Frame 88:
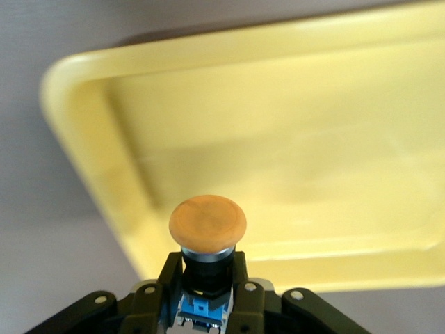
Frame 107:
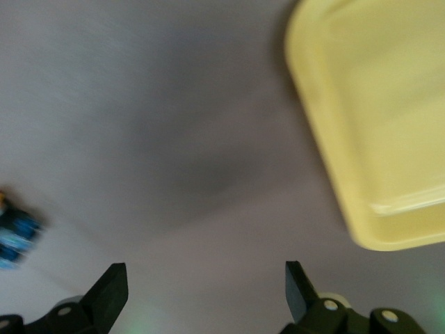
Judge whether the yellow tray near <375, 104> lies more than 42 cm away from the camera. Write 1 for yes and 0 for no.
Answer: 0
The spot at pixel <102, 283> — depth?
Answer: 12.4 cm
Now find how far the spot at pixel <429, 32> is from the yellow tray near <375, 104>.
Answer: 5.7 cm
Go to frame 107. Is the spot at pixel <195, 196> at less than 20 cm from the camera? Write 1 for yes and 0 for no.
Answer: 0
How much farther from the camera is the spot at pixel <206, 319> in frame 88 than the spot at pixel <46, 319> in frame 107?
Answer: 3.9 cm
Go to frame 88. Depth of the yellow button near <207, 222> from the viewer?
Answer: 13.1 cm
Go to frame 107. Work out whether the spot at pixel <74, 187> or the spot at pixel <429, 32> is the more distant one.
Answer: the spot at pixel <74, 187>
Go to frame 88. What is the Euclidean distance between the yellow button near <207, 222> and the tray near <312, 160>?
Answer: 12.2 cm
